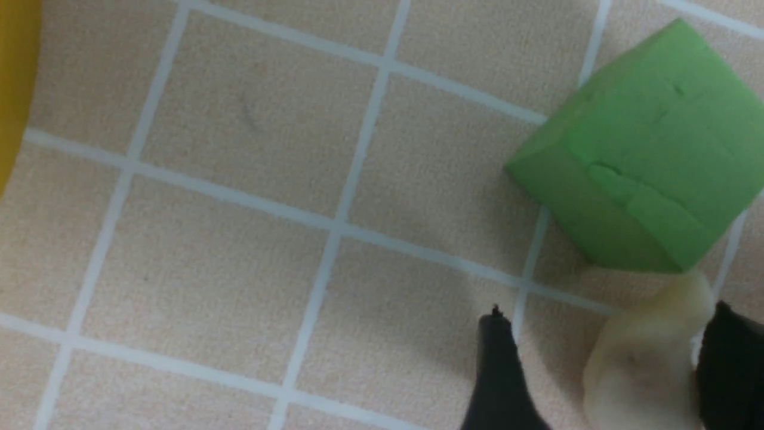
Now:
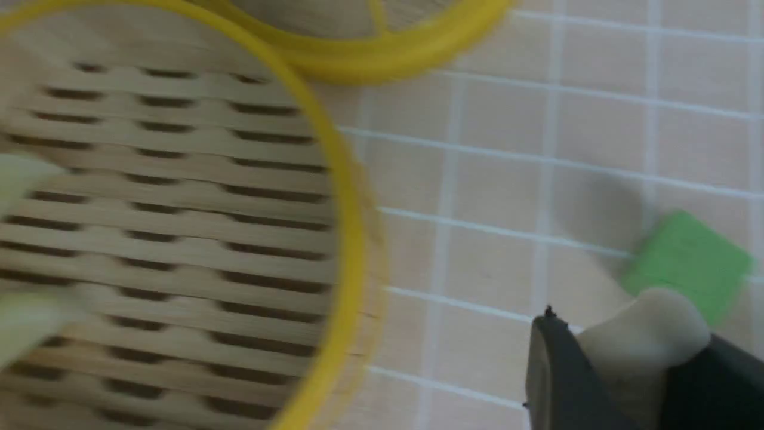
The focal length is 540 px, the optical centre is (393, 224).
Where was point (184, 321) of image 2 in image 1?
out of view
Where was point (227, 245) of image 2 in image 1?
out of view
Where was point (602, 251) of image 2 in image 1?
[494, 106]
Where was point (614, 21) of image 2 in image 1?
out of view
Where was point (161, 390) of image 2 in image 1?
out of view
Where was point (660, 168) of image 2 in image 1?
out of view
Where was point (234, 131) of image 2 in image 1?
out of view
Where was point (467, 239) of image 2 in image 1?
[227, 50]
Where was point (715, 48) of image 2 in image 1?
out of view
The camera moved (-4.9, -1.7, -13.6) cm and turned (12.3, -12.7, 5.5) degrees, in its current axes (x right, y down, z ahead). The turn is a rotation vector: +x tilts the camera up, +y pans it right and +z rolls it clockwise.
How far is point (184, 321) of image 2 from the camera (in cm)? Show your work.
Match in image 1: out of view, so can't triangulate
Depth by eye: about 25.3 cm
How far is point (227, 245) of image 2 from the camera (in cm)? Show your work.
Match in image 1: out of view, so can't triangulate
Depth by eye: about 26.1 cm
